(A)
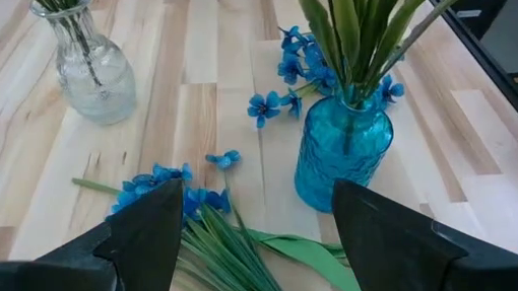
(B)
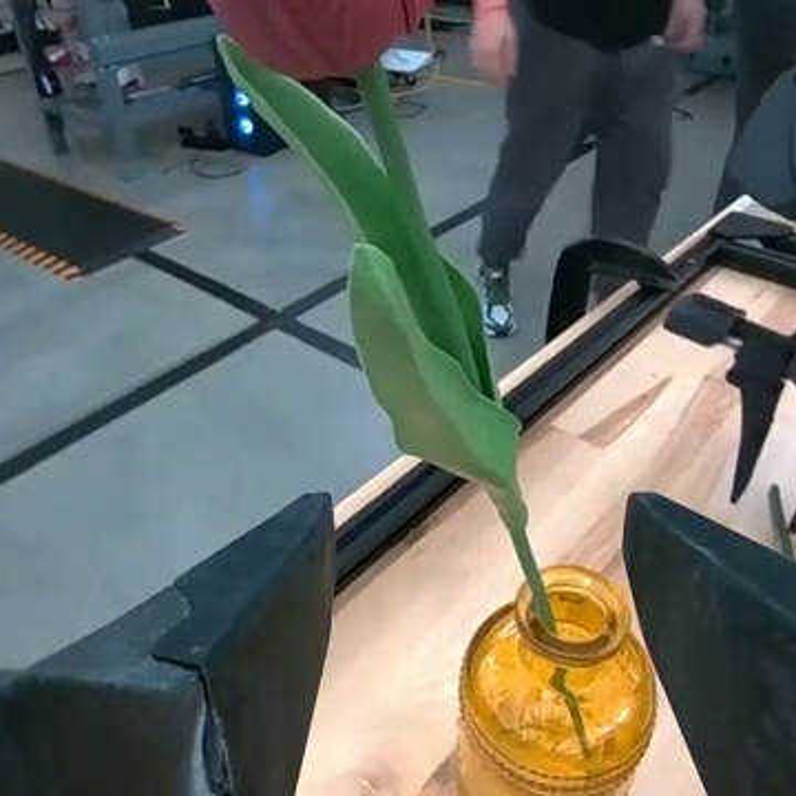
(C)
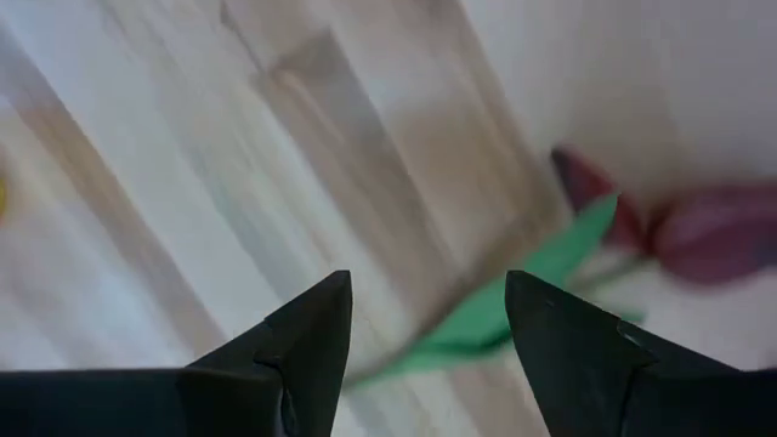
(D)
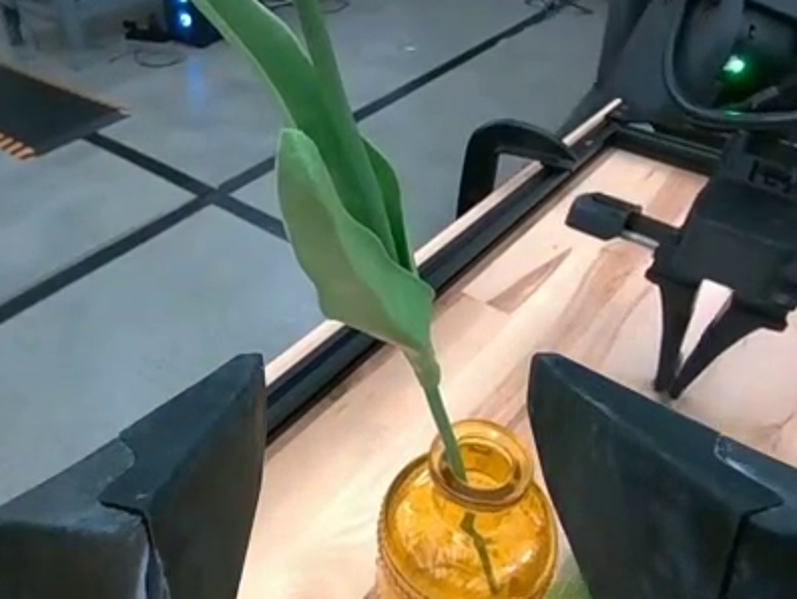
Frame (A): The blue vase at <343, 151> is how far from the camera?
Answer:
Its depth is about 22.6 centimeters.
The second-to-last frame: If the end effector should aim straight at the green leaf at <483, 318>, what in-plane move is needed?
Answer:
2.7 centimeters right and 3.7 centimeters down should do it.
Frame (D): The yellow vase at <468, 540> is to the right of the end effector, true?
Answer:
Yes.
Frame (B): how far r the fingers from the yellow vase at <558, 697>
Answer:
13.2 centimeters from the fingertips.
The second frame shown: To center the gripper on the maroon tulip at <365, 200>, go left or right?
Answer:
I'd say left.
